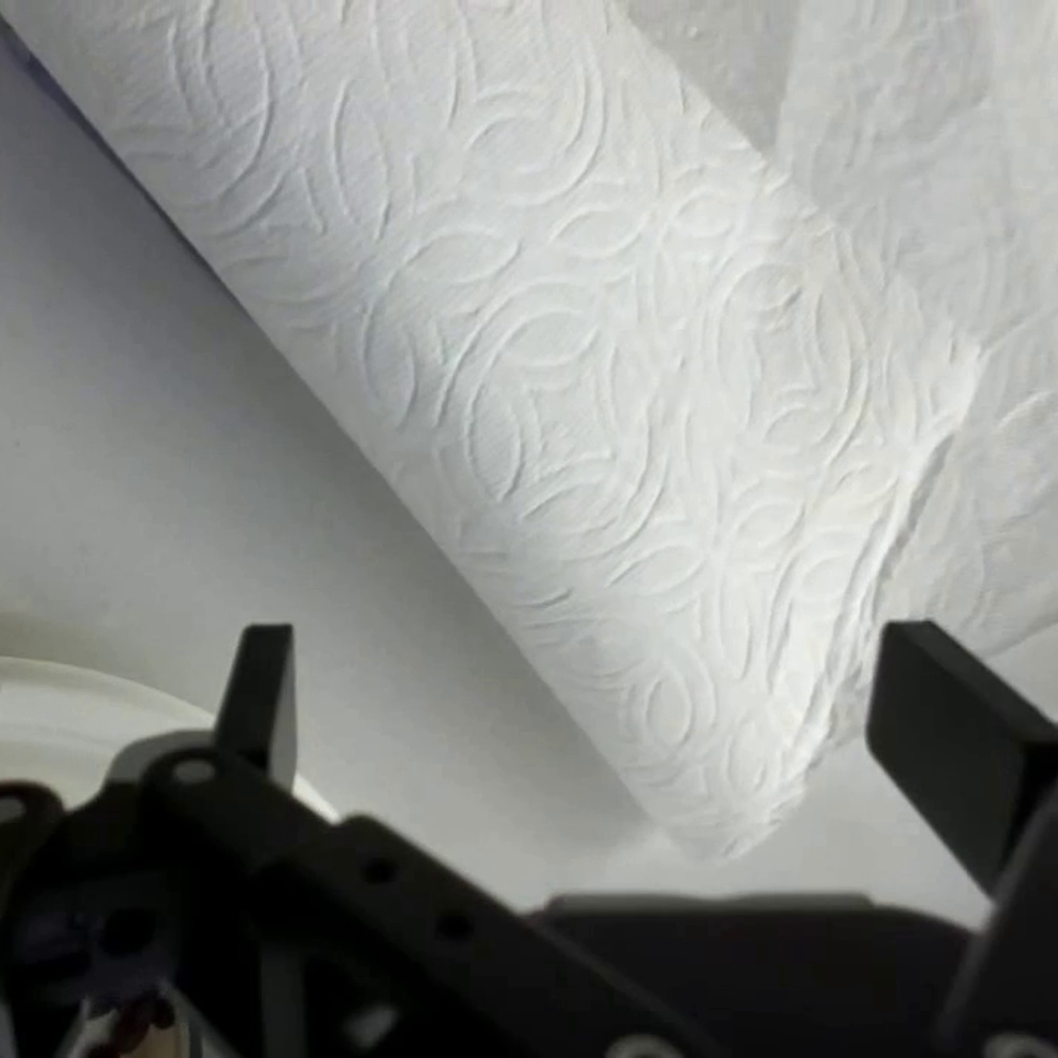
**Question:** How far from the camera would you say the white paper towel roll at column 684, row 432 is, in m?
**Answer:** 0.237

